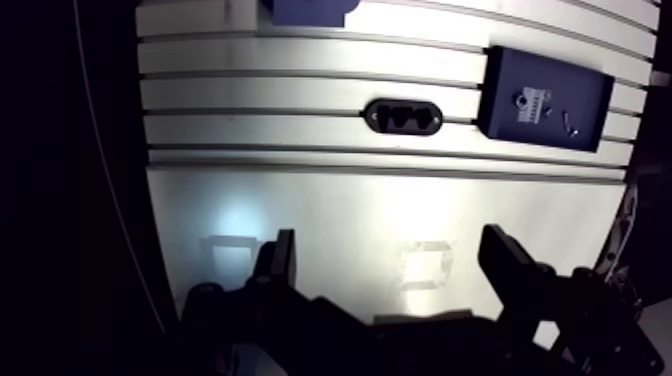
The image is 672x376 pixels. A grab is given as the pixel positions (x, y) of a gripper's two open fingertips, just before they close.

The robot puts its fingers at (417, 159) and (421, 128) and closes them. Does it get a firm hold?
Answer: No

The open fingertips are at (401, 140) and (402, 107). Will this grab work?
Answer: Yes

